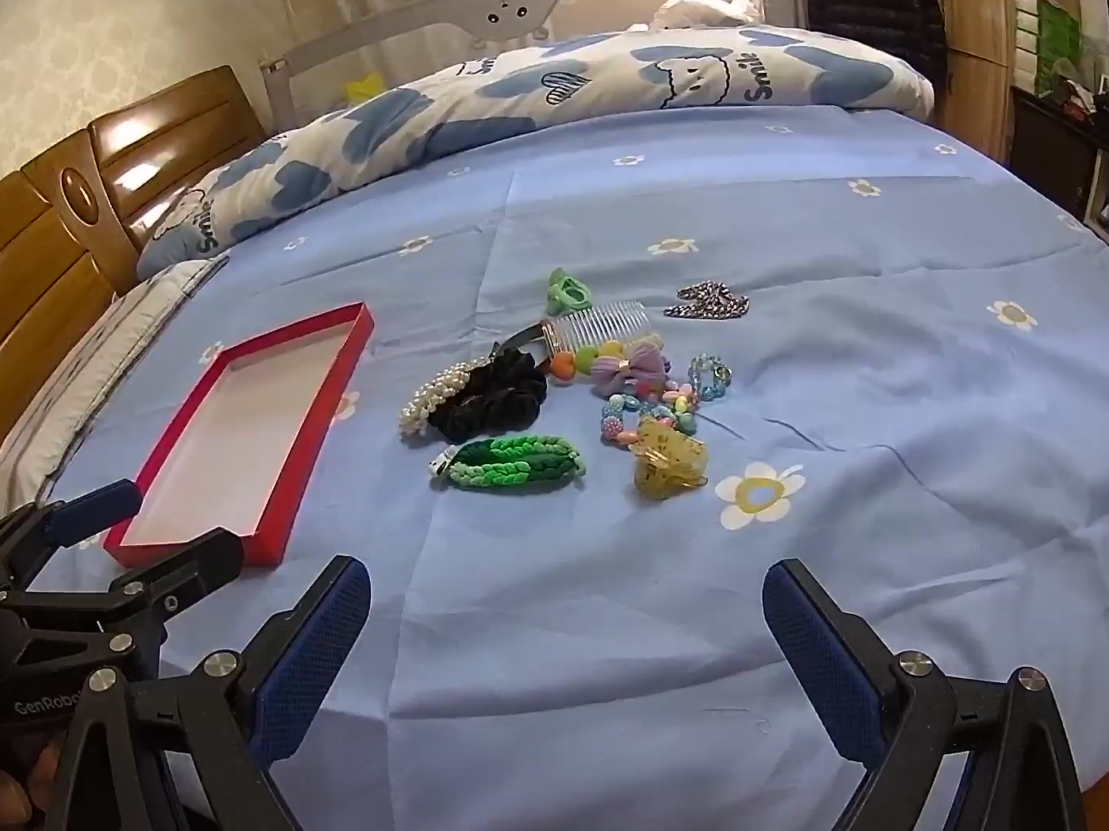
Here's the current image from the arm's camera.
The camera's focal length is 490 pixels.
1. Kindly provide the distance between the shallow red tray located at (236, 433) and the green braided clip located at (514, 465). Give it in centimeters. Answer in a sentence.
I'd say 30.1 cm.
2. Quick one: the pearl scrunchie or the shallow red tray, which is farther out from the camera? Tell me briefly.
the shallow red tray
